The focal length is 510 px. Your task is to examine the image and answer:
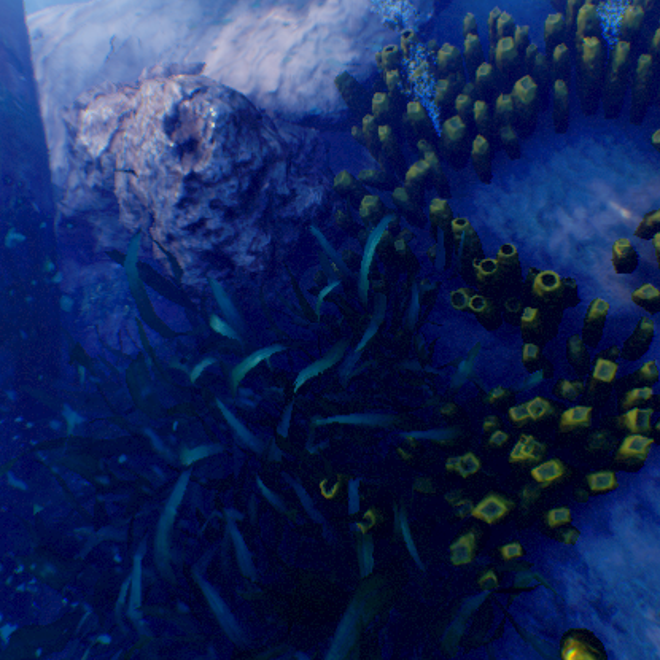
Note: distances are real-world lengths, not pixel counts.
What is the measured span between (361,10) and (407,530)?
4.35 meters

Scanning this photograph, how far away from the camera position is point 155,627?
12.4 ft

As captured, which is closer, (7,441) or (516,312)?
(516,312)

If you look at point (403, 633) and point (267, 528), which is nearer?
point (403, 633)

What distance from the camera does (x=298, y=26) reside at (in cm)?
449

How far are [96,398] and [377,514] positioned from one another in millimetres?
2616

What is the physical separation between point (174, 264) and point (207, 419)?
1251mm

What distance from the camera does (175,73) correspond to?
490cm

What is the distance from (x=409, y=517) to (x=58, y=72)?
6366 mm

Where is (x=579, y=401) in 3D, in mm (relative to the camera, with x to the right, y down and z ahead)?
(1535, 416, 3202)

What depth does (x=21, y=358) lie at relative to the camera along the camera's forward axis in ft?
14.2

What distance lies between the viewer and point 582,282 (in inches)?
136

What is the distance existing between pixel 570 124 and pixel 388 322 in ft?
7.06

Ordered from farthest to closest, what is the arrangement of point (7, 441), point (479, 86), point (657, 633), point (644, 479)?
point (7, 441) > point (479, 86) > point (644, 479) > point (657, 633)

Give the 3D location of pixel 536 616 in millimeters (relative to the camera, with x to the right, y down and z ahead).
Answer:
(1119, 1515, 2976)

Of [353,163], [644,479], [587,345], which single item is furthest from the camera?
[353,163]

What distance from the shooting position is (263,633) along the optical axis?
3.36m

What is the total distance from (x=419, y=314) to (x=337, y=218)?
1.06 metres

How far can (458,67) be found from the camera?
387 cm

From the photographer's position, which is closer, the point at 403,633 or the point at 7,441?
the point at 403,633

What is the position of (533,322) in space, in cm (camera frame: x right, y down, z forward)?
(116, -6, 290)

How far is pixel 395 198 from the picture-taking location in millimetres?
3898

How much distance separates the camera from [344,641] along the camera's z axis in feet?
7.44
